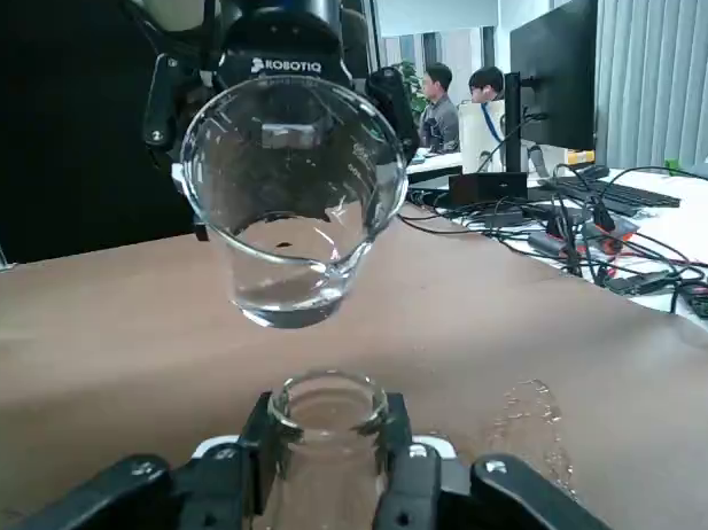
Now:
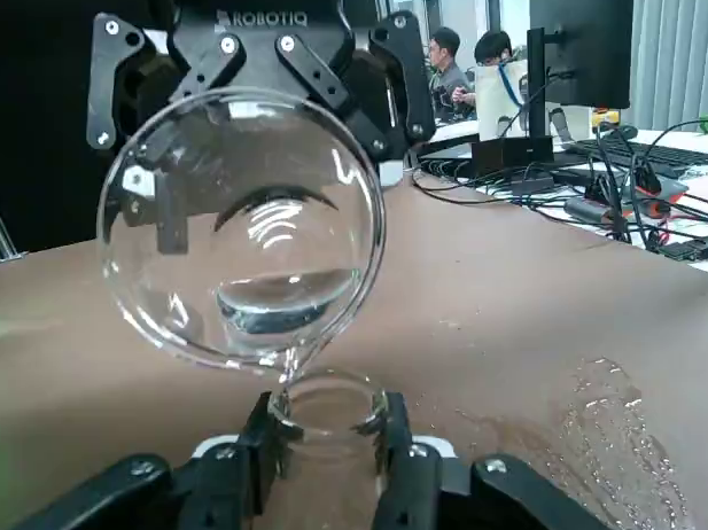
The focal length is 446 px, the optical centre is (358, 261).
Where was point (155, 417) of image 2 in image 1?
[126, 422]
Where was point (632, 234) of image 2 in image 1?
[583, 268]
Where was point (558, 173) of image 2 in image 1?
[527, 208]
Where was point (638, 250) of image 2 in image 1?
[587, 283]
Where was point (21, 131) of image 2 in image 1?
[20, 148]
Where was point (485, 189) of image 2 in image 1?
[461, 220]
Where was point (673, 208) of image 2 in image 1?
[624, 245]
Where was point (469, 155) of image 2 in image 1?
[447, 187]
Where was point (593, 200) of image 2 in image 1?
[553, 235]
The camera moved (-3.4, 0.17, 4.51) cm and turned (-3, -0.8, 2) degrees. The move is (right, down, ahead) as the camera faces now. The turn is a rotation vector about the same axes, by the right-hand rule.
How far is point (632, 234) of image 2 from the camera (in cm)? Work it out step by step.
Same point in image 1: (583, 268)
Lens distortion: small
Without the rotation = (583, 268) rotated by (3, 0.8, -2) degrees = (591, 237)
Disparity in x = 591 - 632 = -41 px
Pixels from centre = 591 - 358 = 233 px
Depth = (focal length · move right - pixels from centre · move ahead) / disparity = (446 · (-3.4) - 233 · 4.51) / (-41) = (-1516.4 - 1050.83) / (-41) = -2567.23 / (-41) = 62.6 cm
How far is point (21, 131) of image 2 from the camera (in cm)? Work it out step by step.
Same point in image 1: (20, 148)
Lens distortion: small
Without the rotation = (20, 148) rotated by (3, 0.8, -2) degrees = (21, 136)
Disparity in y = 136 - 131 = 5 px, too small to triangulate
Depth by eye ≈ 110.0 cm
